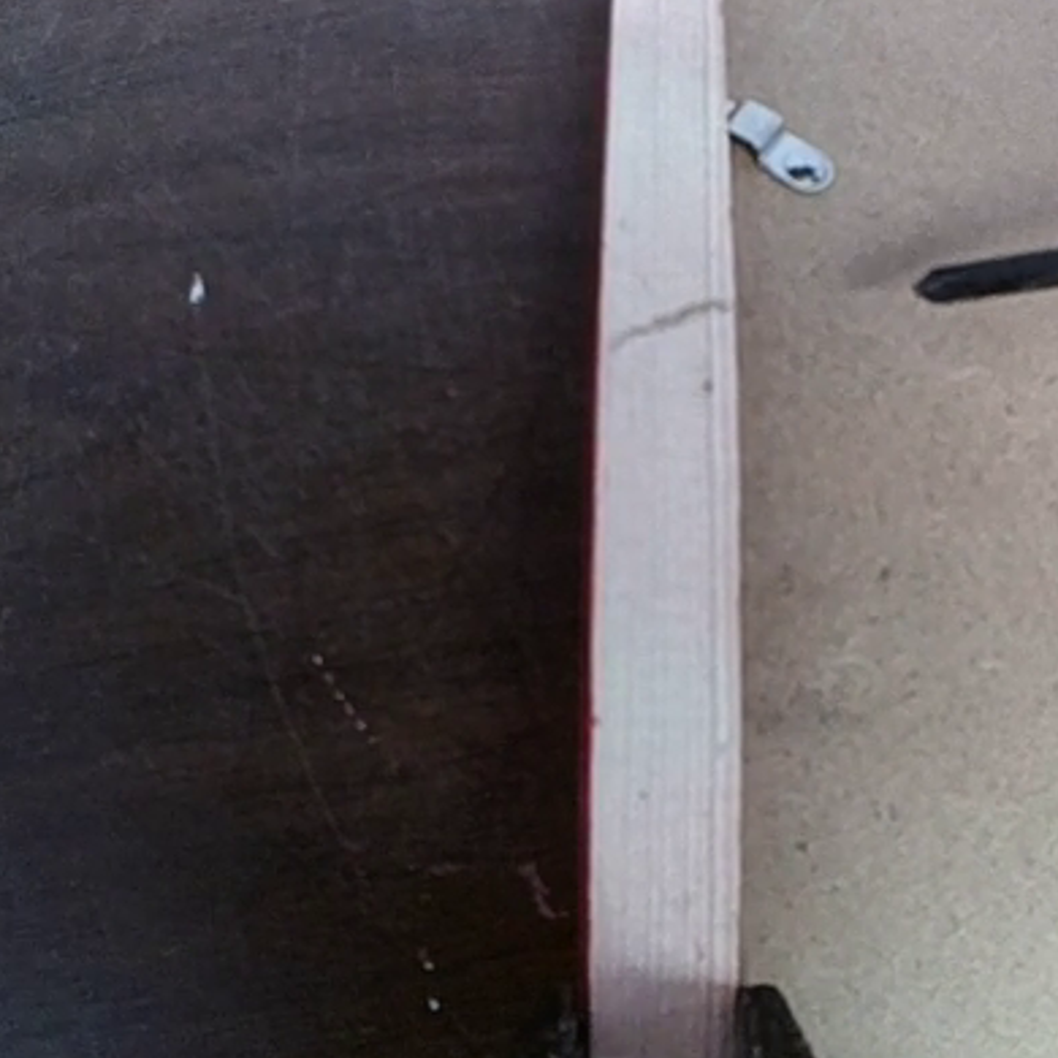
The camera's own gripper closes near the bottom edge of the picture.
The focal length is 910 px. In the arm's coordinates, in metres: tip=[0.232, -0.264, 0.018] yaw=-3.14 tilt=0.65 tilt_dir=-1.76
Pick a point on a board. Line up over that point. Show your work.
Board: at (665, 568)
Spot straight below the gripper: (659, 1029)
Gap right in the image ≈ 0.000 m
Gap up in the image ≈ 0.052 m
Image right, in the arm's axes = (cos(yaw), sin(yaw)) = (cos(-3.14), sin(-3.14)) = (-1.000, -0.002)
Image up, in the arm's axes = (-sin(yaw), cos(yaw)) = (0.002, -1.000)
Move = gap right × image right + gap up × image up = 0.000 × (-1.000, -0.002) + 0.052 × (0.002, -1.000) = (0.000, -0.052) m
New position = tip + move = (0.232, -0.264) + (0.000, -0.052) = (0.232, -0.316) m
Distance to move = √(0.000² + (-0.052)²) = 0.052 m
Lined up before moving (within 0.02 m)? 0.052 ≥ 0.02, so no
